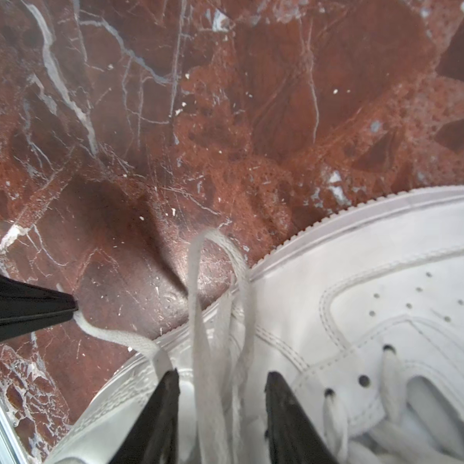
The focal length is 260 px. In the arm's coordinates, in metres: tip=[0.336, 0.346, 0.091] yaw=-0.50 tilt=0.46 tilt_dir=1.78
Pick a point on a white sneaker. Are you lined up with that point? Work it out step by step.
White sneaker: pixel (454, 276)
Spot straight below the gripper: (226, 362)
Error right in the picture ≈ 0.081 m
Error up in the picture ≈ 0.036 m
Picture right, in the arm's axes = (cos(yaw), sin(yaw)) = (cos(-0.50), sin(-0.50)) = (0.878, -0.479)
Picture up, in the arm's axes = (-sin(yaw), cos(yaw)) = (0.479, 0.878)
Move = error right × picture right + error up × picture up = 0.081 × (0.878, -0.479) + 0.036 × (0.479, 0.878) = (0.088, -0.007) m
Target = tip + move = (0.336, 0.346) + (0.088, -0.007) = (0.424, 0.339) m
Length of the move = √(0.088² + (-0.007)²) = 0.088 m
Lined up (within 0.02 m)? 0.088 ≥ 0.02, so no
